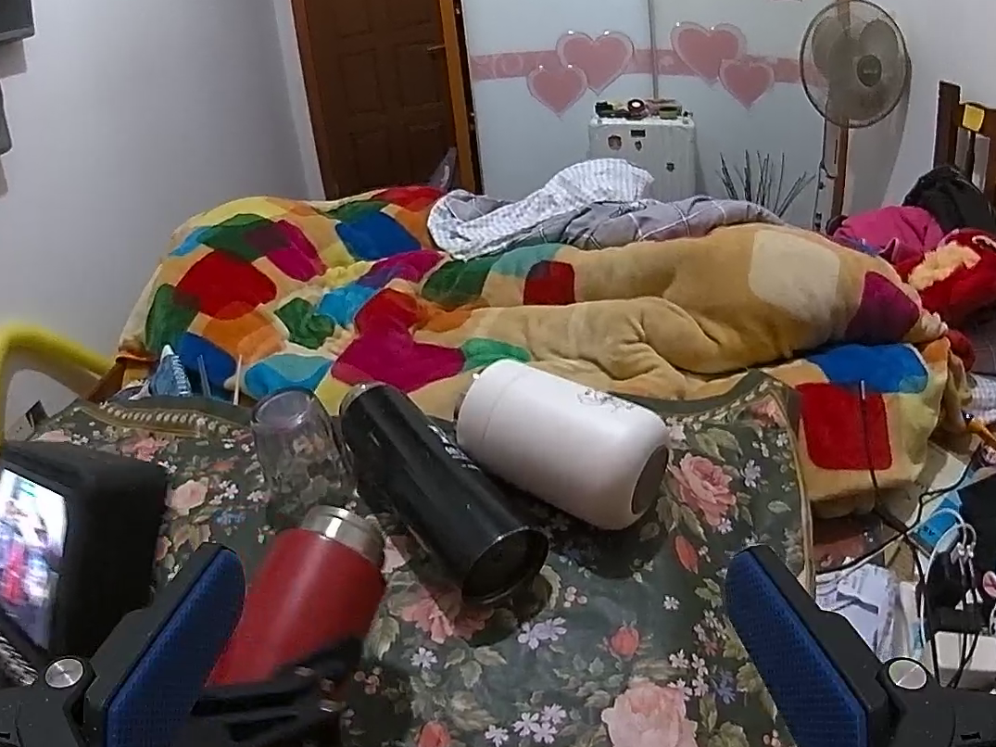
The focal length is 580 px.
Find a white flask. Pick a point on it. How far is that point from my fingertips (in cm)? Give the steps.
Where the fingertips would meet: at (484, 550), depth ≈ 12.9 cm
White flask: at (582, 449), depth ≈ 34.0 cm
Forward = object depth - fingertip depth = 34.0 - 12.9 = 21.1 cm
Right of the fingertips ≈ 6.1 cm
Down from the fingertips ≈ -0.2 cm
Total distance = √(forward² + right² + down²) = √(21.1² + 6.1² + (-0.2)²) = 22.0 cm
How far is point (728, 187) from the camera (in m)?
1.970
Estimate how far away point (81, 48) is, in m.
1.227
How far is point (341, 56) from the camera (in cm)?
247.4
